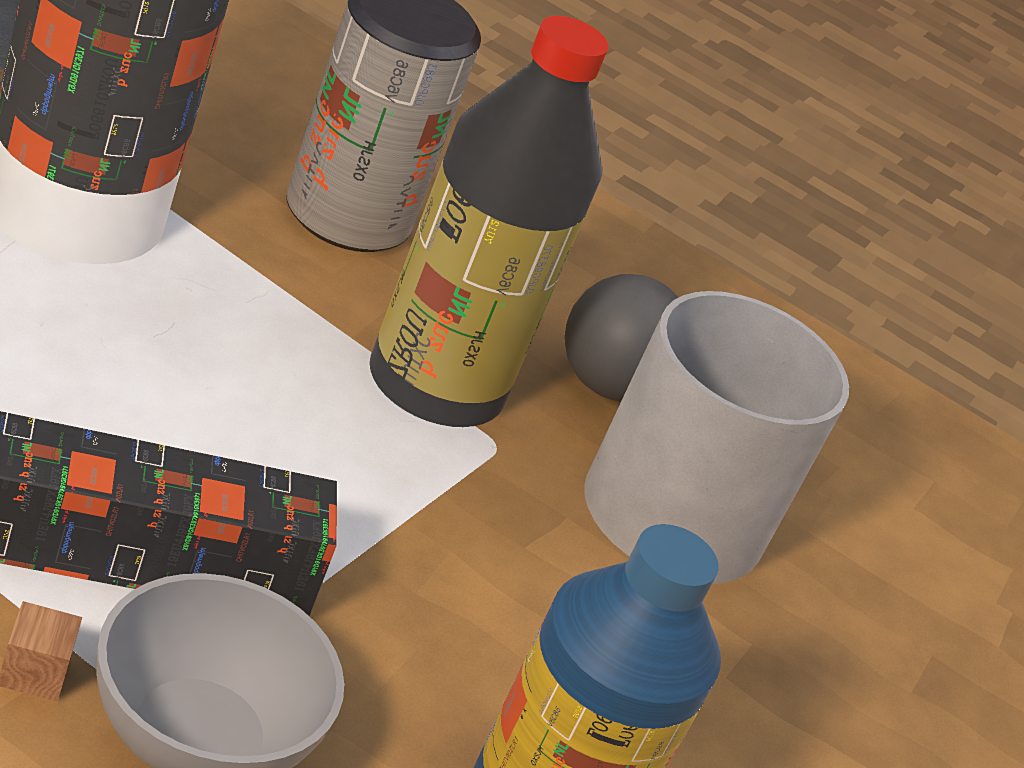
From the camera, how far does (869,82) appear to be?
127.29 inches

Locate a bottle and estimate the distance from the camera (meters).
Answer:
(495, 235), 0.912 meters

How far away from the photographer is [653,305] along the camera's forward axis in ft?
3.277

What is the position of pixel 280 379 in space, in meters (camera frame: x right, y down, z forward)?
(-0.105, -0.002, 0.963)

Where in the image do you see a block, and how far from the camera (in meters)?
[39,651], 0.764 meters

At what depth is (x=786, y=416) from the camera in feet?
3.196

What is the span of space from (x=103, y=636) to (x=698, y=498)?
28.1 cm

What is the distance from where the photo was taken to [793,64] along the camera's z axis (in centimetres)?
319.5

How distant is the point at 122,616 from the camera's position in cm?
77.3

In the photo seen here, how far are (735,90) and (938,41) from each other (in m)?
0.532

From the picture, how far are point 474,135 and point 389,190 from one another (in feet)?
0.452

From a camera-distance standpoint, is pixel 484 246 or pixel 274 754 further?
pixel 484 246

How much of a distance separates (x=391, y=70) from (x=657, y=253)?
22.1 centimetres

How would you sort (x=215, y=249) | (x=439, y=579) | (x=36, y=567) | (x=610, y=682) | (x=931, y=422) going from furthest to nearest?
1. (x=931, y=422)
2. (x=215, y=249)
3. (x=439, y=579)
4. (x=36, y=567)
5. (x=610, y=682)

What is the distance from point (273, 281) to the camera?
1.019 metres

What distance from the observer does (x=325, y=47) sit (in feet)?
3.949

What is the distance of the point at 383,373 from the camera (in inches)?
38.47

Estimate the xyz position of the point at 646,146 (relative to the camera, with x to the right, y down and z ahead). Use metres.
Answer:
(0.180, -0.319, 2.858)
